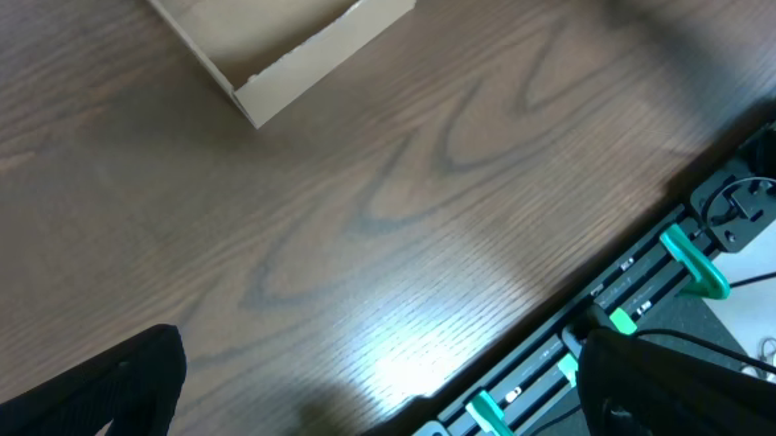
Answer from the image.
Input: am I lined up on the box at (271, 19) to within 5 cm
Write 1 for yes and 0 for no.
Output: 0
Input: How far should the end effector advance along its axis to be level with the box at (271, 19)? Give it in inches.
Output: 14.3 in.
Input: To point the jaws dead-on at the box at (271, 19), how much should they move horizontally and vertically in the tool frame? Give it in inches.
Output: Left by 3.9 in / up by 1.9 in.
